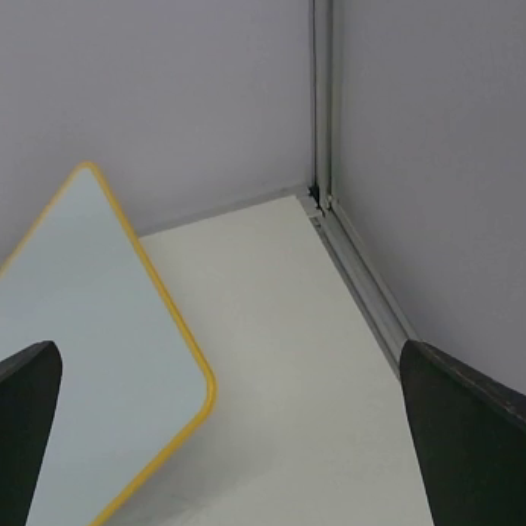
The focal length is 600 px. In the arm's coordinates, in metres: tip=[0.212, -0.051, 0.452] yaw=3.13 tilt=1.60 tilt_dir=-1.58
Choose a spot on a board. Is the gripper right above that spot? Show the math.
Board: at (87, 370)
Going straight down, the gripper lands: below the picture
Error right in the picture ≈ -0.171 m
Error up in the picture ≈ 0.213 m
Picture right, in the arm's axes = (cos(yaw), sin(yaw)) = (cos(3.13), sin(3.13)) = (-1.000, 0.012)
Picture up, in the arm's axes = (-sin(yaw), cos(yaw)) = (-0.012, -1.000)
Move = error right × picture right + error up × picture up = -0.171 × (-1.000, 0.012) + 0.213 × (-0.012, -1.000) = (0.168, -0.215) m
Goal = tip + move = (0.212, -0.051) + (0.168, -0.215) = (0.380, -0.266) m
Length of the move = √(0.168² + (-0.215)²) = 0.273 m
Lined up (within 0.02 m)? 0.273 ≥ 0.02, so no
